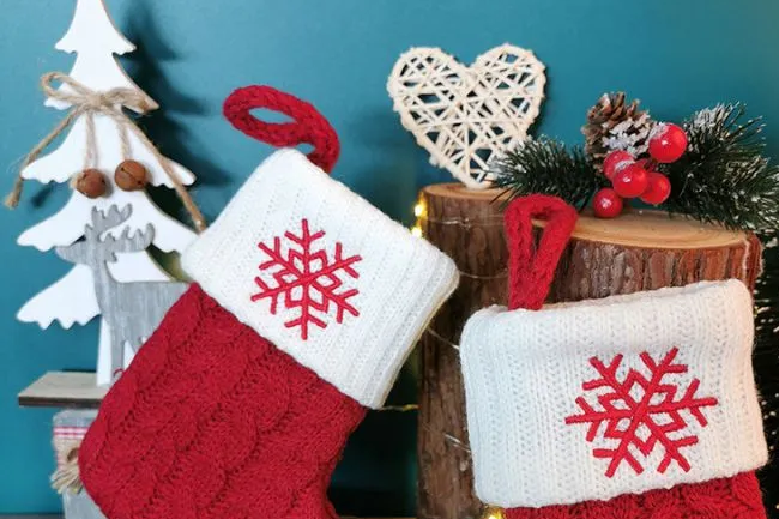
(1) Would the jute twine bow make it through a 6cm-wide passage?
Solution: No.
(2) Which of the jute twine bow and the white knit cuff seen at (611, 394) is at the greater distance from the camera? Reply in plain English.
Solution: Out of the jute twine bow and the white knit cuff seen at (611, 394), the one further from the camera is the jute twine bow.
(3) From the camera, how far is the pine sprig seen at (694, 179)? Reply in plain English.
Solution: Along the camera's viewing axis, the pine sprig seen at (694, 179) is 52.0cm out.
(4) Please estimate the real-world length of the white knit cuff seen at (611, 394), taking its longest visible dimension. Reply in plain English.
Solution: The length of the white knit cuff seen at (611, 394) is about 9.6cm.
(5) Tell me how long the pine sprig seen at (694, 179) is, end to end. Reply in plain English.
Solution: In the real world, the longest dimension of the pine sprig seen at (694, 179) is about 11.1cm.
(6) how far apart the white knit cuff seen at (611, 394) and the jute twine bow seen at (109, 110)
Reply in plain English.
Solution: Between the white knit cuff seen at (611, 394) and the jute twine bow seen at (109, 110), the distance is 28.7cm.
